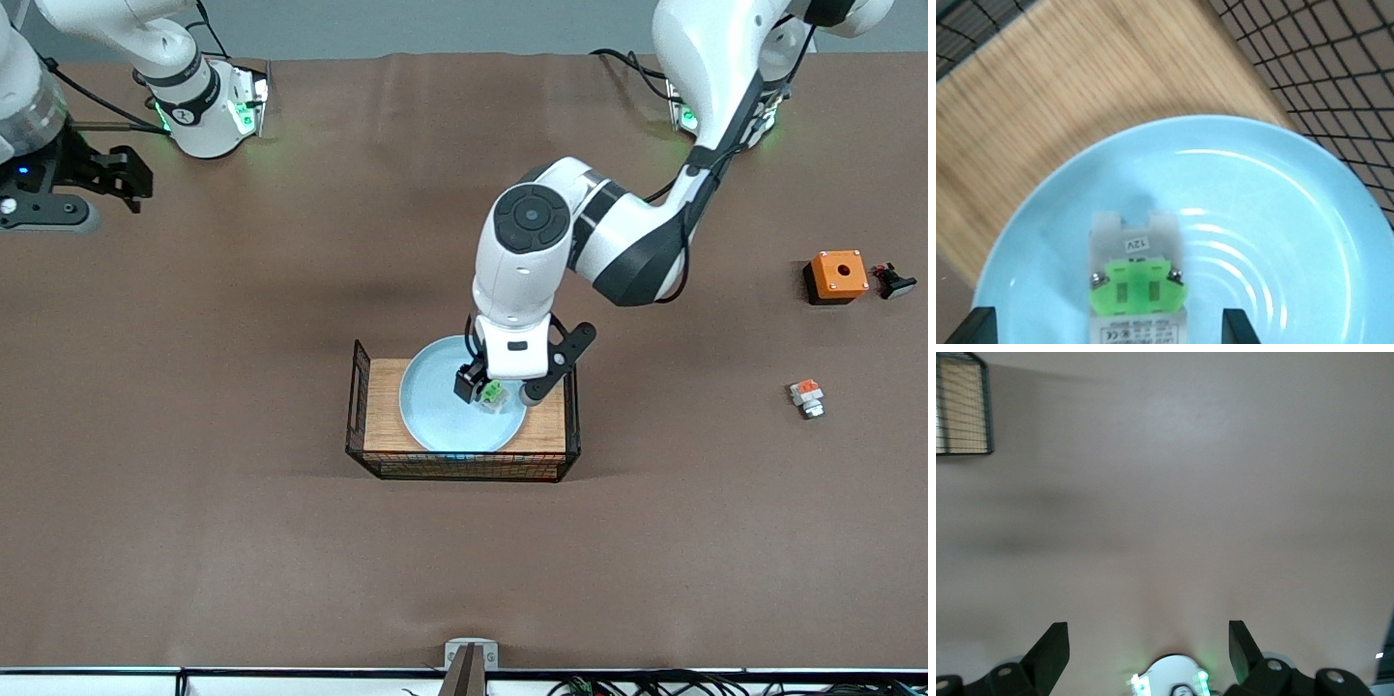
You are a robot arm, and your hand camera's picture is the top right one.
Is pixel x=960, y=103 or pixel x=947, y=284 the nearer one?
pixel x=960, y=103
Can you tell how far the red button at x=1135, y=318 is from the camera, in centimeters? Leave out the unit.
16.6
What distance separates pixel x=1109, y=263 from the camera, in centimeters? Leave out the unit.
16.4
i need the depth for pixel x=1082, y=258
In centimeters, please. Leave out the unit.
17.9
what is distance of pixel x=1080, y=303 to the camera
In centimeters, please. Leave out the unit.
18.2
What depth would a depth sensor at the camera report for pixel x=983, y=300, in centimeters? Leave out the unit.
16.2
